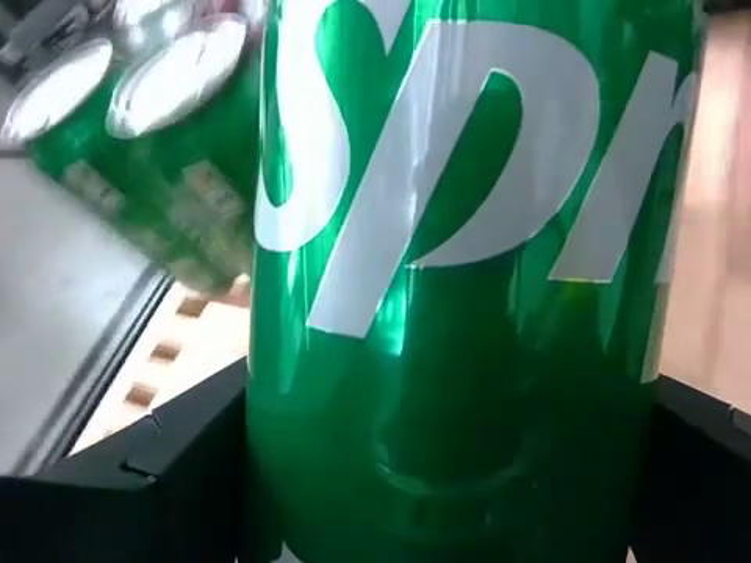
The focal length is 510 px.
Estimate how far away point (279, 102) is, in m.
0.064
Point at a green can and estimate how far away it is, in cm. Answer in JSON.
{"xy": [470, 268], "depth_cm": 5.9}
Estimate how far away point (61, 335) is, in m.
2.016
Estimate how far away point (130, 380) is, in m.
0.286
